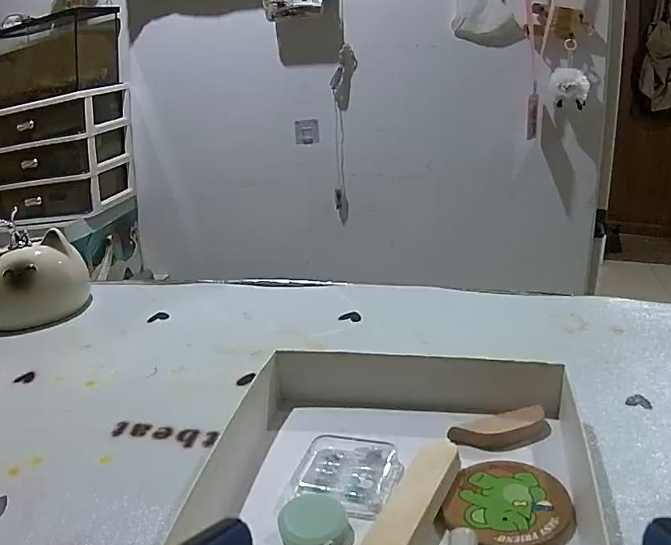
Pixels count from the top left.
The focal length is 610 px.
Q1. Tell me how far into the scene the white box at column 574, row 429 sits, measured from the camera.
(A) 43.7 cm
(B) 76.4 cm
A1. A

Q2. Compute the depth of the frog coaster at column 510, row 509 in camera coordinates.
(A) 15.4 cm
(B) 24.6 cm
(C) 62.5 cm
(D) 39.2 cm
A2. D

Q3. the point at column 238, row 332 vs the point at column 445, row 70, which is further away
(A) the point at column 238, row 332
(B) the point at column 445, row 70
A3. B

Q4. depth from camera for the point at column 374, row 370
(A) 78.1 cm
(B) 25.9 cm
(C) 37.4 cm
(D) 54.0 cm
A4. D

Q5. Kindly provide the distance between the white box at column 574, row 429 and the frog coaster at column 510, row 509.
(A) 12.9 cm
(B) 9.1 cm
A5. B

Q6. Does the point at column 624, row 51 appear deeper in the image than the point at column 435, row 518?
(A) No
(B) Yes
A6. B

Q7. I'd like the distance from the camera to the point at column 440, row 132.
(A) 191.2 cm
(B) 129.8 cm
A7. B

